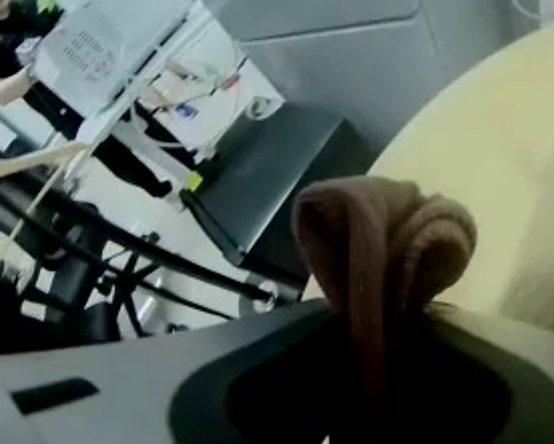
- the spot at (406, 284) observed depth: 8.8 cm
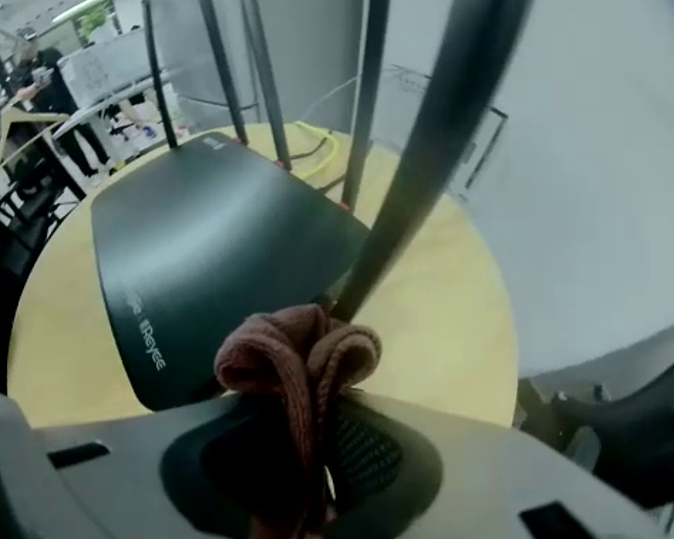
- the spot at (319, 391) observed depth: 8.4 cm
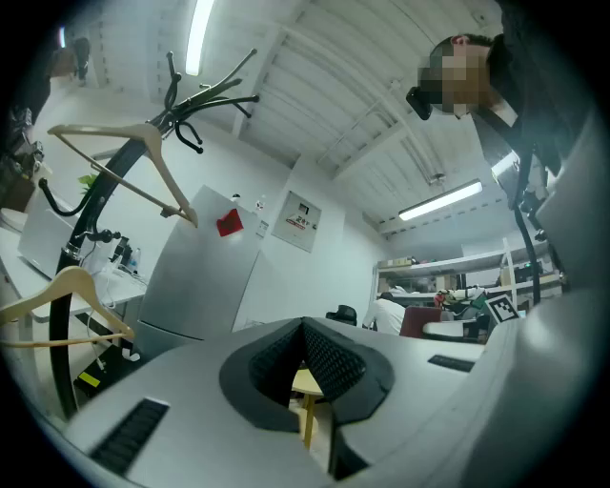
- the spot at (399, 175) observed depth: 176.3 cm
